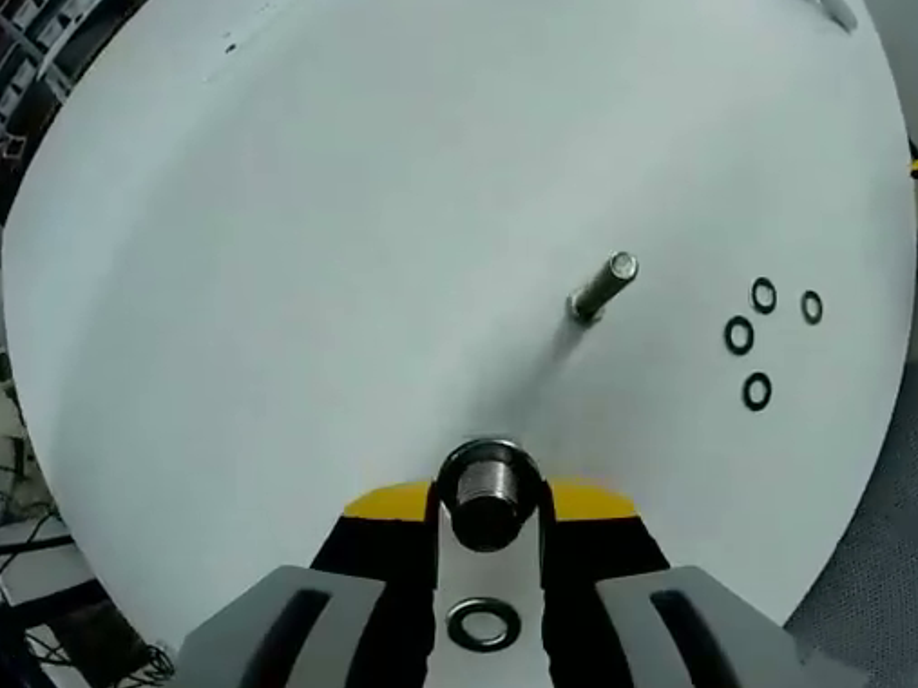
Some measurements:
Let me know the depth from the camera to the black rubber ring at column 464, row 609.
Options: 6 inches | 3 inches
6 inches

